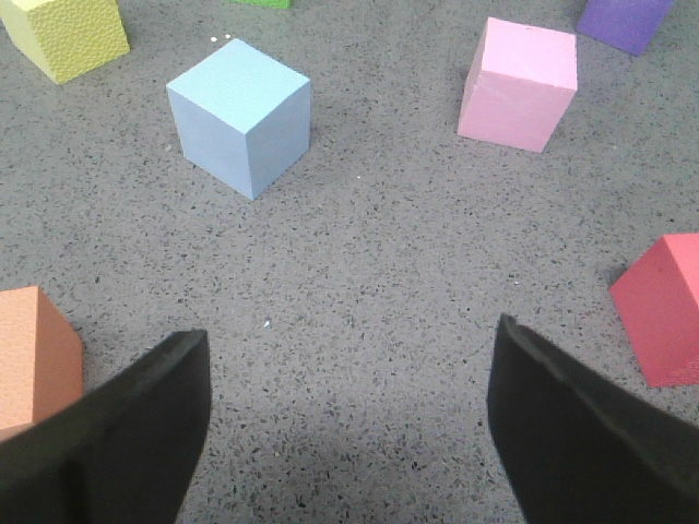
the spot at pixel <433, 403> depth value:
11 inches
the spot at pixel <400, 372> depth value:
11 inches
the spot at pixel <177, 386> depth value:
4 inches
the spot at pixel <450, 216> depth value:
14 inches
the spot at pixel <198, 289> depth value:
12 inches
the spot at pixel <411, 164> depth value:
15 inches
